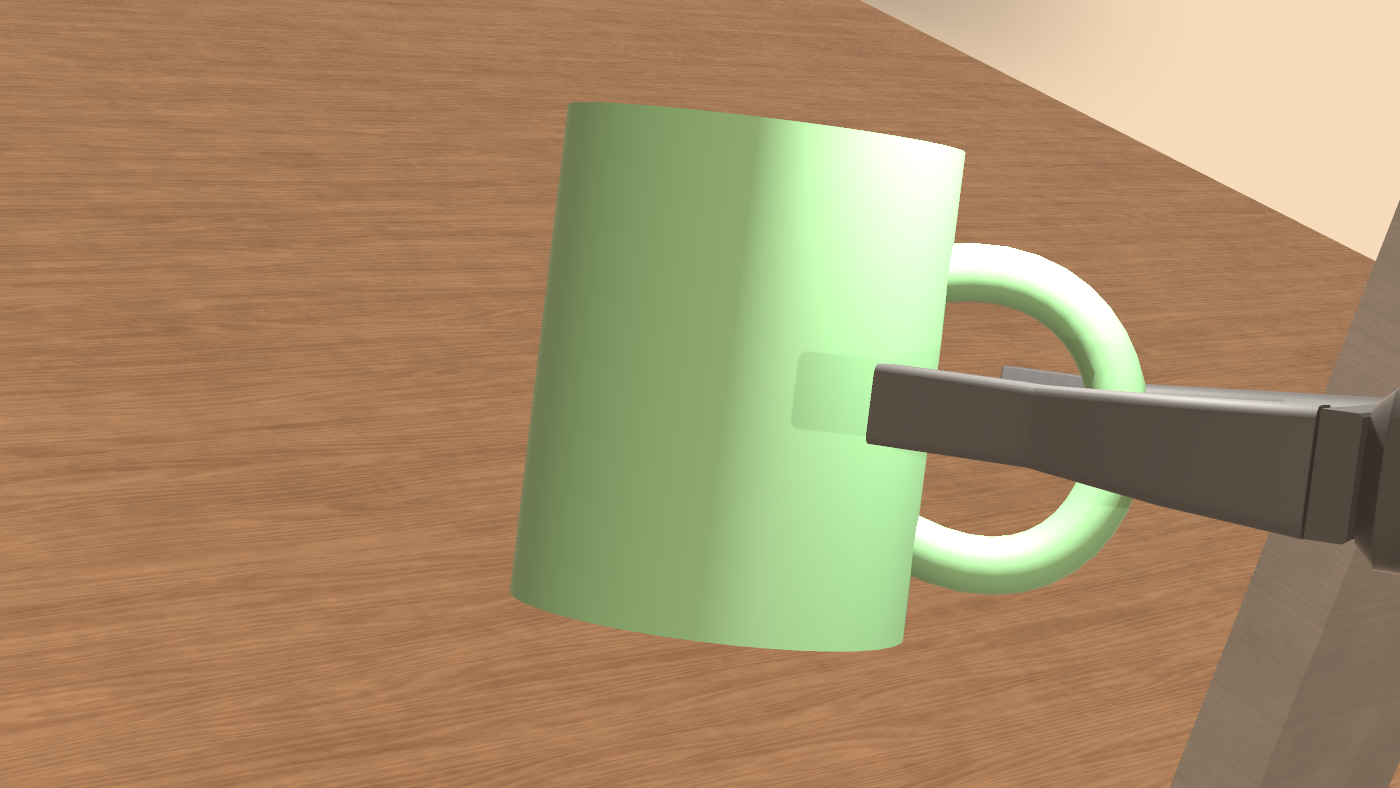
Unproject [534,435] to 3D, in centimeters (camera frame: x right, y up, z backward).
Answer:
(-2.8, -0.7, -43.3)

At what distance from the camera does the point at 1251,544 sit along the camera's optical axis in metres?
3.37

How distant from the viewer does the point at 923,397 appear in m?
0.39

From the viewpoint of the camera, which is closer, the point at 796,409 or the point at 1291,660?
the point at 796,409

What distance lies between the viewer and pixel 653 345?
1.349ft

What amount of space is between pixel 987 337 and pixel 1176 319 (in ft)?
1.63

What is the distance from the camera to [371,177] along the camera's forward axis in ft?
12.35

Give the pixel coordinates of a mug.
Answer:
(763, 382)

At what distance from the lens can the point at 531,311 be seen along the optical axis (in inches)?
135.23

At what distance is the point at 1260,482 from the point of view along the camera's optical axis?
348 millimetres

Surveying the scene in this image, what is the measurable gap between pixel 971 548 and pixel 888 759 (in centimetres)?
214.8

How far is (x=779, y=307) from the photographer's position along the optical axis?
0.41 metres

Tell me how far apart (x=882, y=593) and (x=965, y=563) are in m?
0.02

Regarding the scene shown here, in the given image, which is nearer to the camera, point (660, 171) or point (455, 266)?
point (660, 171)

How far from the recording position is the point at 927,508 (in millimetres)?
3180

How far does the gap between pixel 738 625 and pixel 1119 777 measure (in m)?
2.31

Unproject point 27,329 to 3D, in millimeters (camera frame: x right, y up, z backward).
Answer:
(-763, 73, -2939)

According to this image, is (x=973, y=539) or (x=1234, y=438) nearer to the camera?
(x=1234, y=438)
